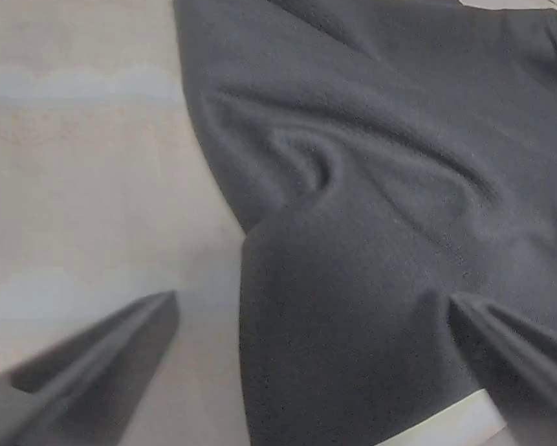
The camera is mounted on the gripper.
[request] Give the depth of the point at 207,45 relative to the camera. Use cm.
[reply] 12.0
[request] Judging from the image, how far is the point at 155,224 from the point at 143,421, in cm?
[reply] 5.8
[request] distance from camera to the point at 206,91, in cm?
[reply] 11.8
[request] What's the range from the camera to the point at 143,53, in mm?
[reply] 122
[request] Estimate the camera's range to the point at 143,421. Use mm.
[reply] 89
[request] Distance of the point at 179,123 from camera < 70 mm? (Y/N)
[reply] N
